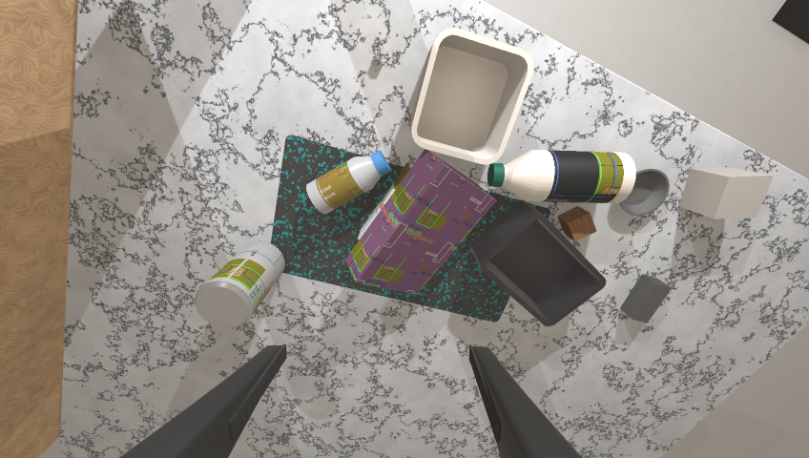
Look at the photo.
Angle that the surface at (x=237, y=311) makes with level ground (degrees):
0°
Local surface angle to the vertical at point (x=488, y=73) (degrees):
90°
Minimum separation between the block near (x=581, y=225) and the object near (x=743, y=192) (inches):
5.3 inches
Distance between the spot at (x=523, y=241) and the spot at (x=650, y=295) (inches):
8.5 inches
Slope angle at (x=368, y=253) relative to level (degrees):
59°
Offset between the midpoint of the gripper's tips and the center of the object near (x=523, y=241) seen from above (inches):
9.6 inches
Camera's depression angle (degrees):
68°
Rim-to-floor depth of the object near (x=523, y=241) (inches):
2.2 inches
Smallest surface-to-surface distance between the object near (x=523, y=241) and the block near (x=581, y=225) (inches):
0.3 inches
